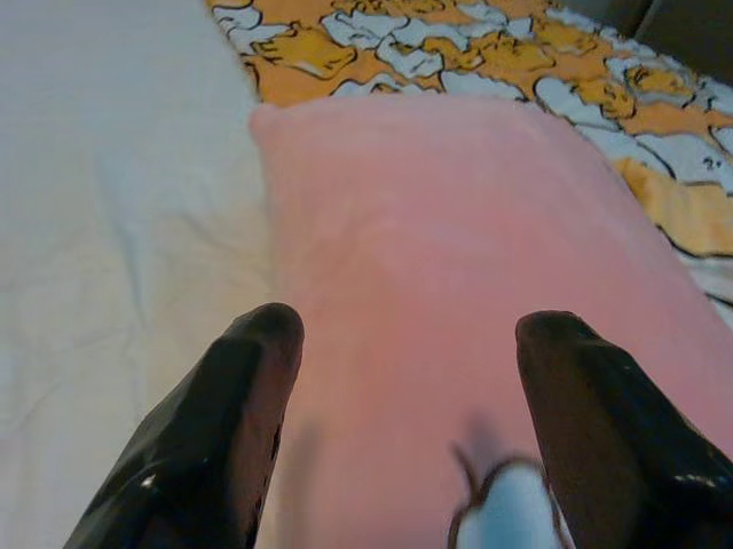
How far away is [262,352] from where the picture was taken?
78 millimetres

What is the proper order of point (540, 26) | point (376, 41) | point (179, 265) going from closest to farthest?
1. point (179, 265)
2. point (376, 41)
3. point (540, 26)

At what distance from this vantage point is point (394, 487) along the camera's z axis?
15.6 cm

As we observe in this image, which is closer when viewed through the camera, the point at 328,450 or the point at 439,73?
the point at 328,450

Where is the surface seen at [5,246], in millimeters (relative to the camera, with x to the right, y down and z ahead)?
(-268, -22, 338)

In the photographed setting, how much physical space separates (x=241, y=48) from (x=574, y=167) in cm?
51.7

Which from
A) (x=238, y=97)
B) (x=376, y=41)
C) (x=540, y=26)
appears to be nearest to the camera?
(x=238, y=97)

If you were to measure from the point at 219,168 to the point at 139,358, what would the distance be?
214mm

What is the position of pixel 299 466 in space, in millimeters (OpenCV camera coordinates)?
(-27, 72, 176)

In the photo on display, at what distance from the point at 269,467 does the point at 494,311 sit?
13.0 centimetres

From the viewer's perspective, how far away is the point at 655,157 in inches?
22.72

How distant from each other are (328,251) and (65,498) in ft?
0.604

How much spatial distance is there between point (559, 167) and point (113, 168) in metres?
0.375

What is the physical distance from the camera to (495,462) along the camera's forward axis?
0.160 meters

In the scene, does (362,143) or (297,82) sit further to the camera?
(297,82)

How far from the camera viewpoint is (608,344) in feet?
0.266

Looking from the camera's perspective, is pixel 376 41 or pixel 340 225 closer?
pixel 340 225

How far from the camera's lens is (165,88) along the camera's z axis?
53.2cm

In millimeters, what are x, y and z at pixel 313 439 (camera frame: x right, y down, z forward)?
(-22, 63, 177)

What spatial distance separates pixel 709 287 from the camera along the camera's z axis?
1.187ft

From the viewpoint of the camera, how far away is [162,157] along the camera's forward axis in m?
0.441

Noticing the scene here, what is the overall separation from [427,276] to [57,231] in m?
0.309

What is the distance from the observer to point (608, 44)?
2.912 ft
